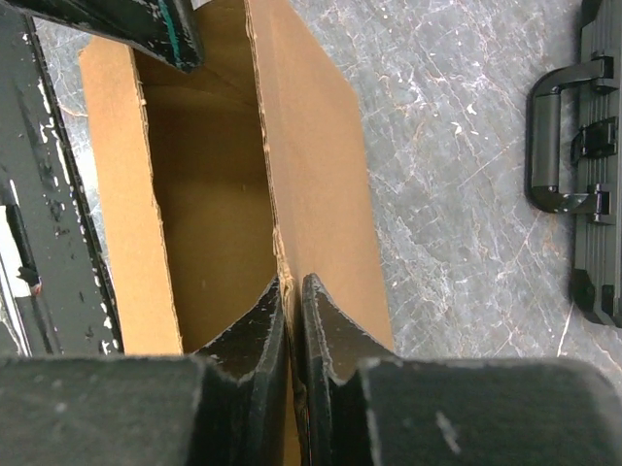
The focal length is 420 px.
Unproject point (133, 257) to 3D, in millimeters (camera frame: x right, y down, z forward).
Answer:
(-79, 11, 184)

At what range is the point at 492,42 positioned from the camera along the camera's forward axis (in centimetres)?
41.2

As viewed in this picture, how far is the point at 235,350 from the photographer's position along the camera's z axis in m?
0.080

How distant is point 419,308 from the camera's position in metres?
0.380

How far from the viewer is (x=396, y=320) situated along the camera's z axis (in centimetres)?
37.4

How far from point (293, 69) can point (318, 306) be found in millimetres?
113

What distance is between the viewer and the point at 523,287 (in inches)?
16.01

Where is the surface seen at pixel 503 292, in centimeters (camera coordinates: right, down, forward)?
(18.3, 5.7, 40.1)

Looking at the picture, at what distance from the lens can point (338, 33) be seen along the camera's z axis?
0.374 meters

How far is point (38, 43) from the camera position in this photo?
315 millimetres

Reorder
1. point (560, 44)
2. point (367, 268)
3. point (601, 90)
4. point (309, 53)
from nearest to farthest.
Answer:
point (309, 53) < point (367, 268) < point (601, 90) < point (560, 44)

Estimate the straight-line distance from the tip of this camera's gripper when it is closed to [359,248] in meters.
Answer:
0.109

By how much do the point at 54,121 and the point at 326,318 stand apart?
1.026 ft

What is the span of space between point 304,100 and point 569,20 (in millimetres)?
397

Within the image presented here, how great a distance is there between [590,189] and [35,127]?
46.2 cm

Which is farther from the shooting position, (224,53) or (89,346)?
(89,346)

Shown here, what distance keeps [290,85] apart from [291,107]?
0.036 ft

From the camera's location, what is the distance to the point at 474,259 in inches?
15.58

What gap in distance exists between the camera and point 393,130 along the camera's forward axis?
382mm

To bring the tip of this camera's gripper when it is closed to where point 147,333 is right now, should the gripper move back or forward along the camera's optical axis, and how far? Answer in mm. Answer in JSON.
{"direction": "forward", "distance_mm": 32}

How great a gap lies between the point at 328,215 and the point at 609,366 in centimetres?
39.7

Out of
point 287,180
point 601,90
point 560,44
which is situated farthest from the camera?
point 560,44

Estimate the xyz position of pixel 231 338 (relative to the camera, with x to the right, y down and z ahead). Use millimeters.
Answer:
(-17, 22, 88)

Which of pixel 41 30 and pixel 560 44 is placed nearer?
pixel 41 30

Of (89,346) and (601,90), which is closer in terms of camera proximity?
(89,346)

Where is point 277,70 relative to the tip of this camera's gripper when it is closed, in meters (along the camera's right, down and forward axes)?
(-0.007, -0.078, 0.006)

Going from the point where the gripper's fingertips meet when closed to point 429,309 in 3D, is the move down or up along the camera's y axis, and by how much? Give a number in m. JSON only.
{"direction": "down", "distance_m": 0.052}
